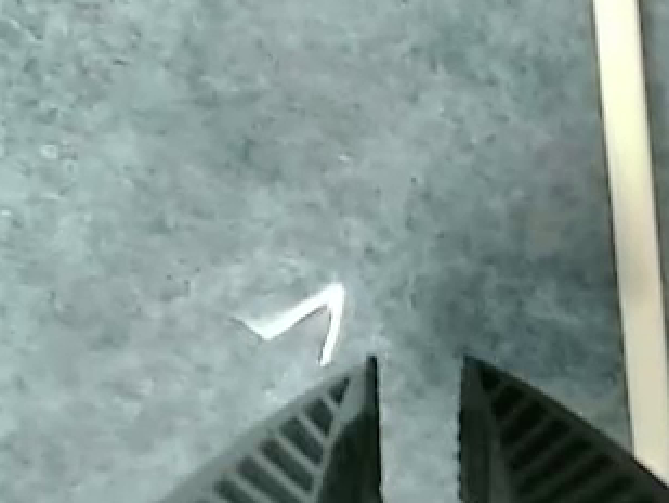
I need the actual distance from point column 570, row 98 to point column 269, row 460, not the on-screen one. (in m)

0.061

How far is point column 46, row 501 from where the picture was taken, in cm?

15.3

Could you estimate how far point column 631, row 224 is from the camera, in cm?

12.8

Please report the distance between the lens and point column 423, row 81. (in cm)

13.2

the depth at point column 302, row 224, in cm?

13.8

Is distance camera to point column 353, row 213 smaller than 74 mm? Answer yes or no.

no

